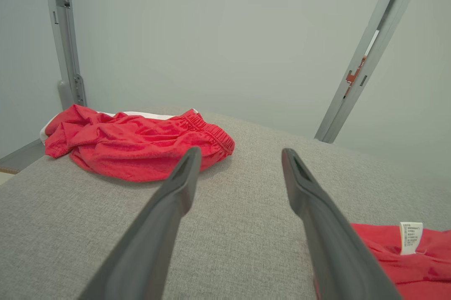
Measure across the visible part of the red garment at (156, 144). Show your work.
True size ≈ 25.6 cm
Endpoints: (46, 140), (233, 148)
Size in pixels = √((233 − 46)² + (148 − 140)²) = 187 px
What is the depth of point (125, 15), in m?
0.68
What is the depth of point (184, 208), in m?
0.08
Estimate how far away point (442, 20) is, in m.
0.53
